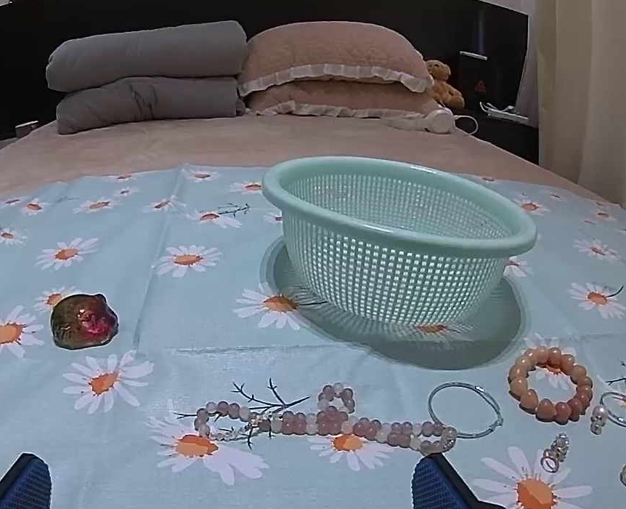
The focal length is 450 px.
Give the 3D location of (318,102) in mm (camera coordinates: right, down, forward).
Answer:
(33, -510, 1454)

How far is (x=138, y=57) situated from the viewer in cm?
122.9

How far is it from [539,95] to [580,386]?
1.73 meters

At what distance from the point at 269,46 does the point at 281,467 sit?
4.805 ft

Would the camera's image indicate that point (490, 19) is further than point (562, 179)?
Yes

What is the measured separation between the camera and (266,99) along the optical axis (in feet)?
4.68

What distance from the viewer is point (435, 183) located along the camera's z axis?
0.41 meters

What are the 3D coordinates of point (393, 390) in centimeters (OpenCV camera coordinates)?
(4.8, 7.5, 24.5)

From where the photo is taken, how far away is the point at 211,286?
1.078ft

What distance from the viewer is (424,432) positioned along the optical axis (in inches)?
8.49

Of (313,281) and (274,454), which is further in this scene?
(313,281)

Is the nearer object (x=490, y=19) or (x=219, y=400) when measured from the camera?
(x=219, y=400)

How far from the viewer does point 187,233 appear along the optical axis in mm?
413

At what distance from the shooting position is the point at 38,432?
0.18 meters

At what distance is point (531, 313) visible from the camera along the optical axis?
0.34 m

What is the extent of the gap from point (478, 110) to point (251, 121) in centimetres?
104.8

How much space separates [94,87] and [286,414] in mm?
1368
